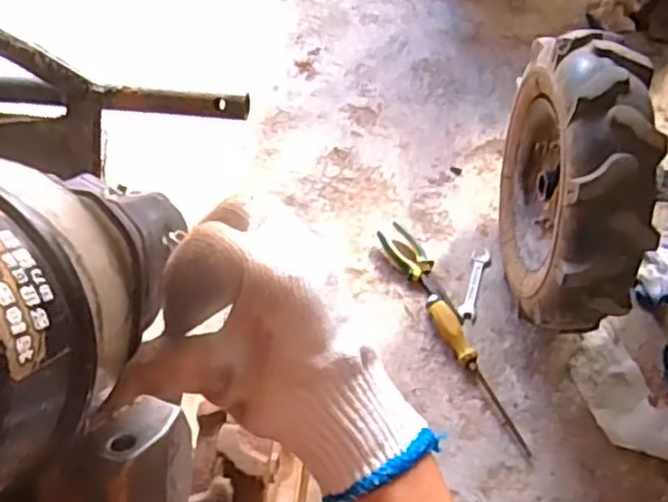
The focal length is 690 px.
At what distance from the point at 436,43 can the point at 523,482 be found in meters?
1.021

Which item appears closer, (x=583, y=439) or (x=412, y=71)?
(x=583, y=439)

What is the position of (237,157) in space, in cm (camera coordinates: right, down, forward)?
(-19.2, -18.7, 137.6)

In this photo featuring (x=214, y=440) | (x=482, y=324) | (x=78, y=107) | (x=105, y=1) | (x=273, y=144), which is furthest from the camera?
(x=105, y=1)

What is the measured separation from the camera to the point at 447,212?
4.324 ft

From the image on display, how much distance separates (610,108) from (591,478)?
0.565m

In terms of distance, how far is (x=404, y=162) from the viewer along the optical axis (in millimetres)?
1383

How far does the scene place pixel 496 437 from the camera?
42.45 inches

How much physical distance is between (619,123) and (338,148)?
664mm

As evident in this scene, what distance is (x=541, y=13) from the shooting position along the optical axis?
1699mm

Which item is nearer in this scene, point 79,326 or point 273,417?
point 79,326

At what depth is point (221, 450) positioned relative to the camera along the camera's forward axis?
668mm

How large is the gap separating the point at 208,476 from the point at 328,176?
78.3cm

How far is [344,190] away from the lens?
1.334 metres

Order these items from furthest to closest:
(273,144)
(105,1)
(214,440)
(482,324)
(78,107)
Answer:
(105,1)
(273,144)
(482,324)
(214,440)
(78,107)

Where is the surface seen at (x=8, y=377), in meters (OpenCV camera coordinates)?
(-0.104, 0.040, 0.219)

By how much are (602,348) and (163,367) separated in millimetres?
1014

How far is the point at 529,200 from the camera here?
1.154 meters

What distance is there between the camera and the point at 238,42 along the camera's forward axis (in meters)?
1.610

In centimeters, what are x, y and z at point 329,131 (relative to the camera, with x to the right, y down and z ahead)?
(-1.0, -24.7, 142.0)

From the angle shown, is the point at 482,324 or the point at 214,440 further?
the point at 482,324

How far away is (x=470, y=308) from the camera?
121.0cm

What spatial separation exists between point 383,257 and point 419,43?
629 mm
